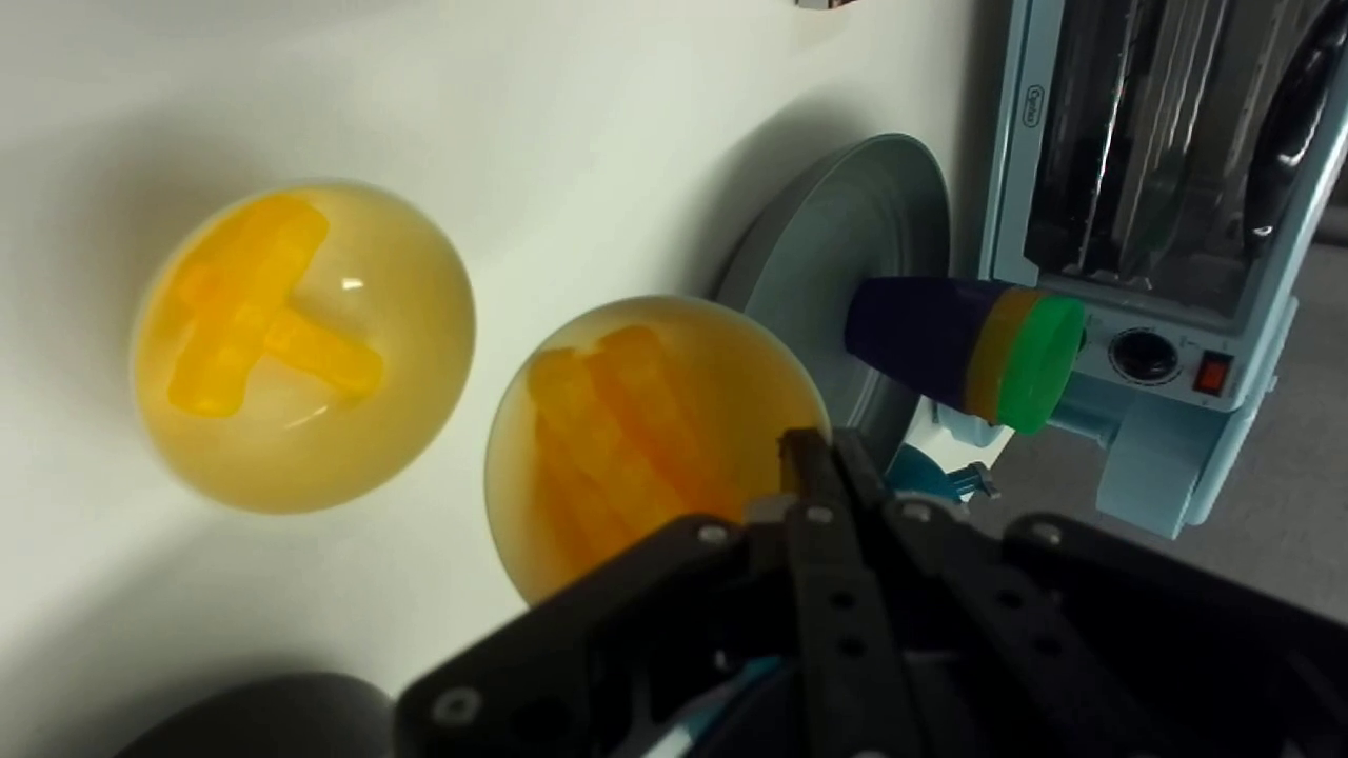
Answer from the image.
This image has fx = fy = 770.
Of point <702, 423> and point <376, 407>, point <702, 423> is higher.
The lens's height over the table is 20.9 centimeters.
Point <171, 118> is 0.0 centimeters above the table.
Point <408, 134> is 0.0 centimeters above the table.
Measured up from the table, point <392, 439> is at 3.6 centimeters.
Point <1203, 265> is 16.1 centimeters above the table.
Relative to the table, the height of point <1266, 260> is 19.4 centimeters.
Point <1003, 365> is 10.8 centimeters above the table.
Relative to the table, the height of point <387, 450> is 3.7 centimeters.
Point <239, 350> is 3.9 centimeters above the table.
